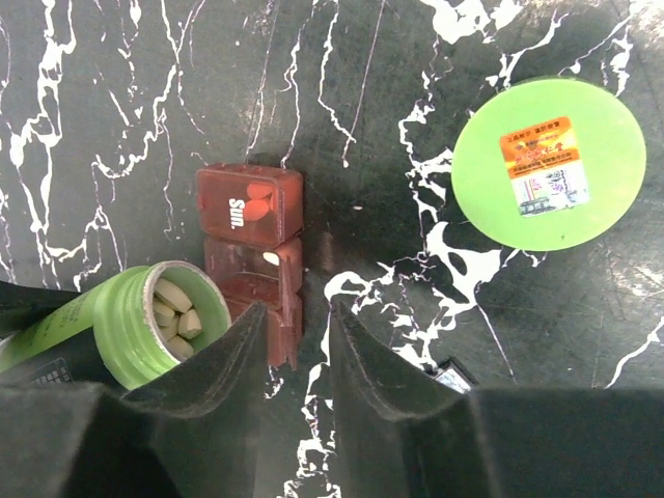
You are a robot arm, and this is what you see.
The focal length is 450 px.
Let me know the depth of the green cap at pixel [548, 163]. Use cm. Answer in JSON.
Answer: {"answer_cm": 13}
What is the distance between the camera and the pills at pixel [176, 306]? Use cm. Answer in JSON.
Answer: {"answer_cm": 16}
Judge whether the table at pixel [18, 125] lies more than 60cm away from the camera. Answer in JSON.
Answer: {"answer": false}
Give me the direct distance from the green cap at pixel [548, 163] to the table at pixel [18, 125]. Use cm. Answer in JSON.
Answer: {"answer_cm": 27}
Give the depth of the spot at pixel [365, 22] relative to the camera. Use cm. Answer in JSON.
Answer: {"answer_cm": 15}
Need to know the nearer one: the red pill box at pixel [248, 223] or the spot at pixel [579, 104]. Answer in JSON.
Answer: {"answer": "spot at pixel [579, 104]"}
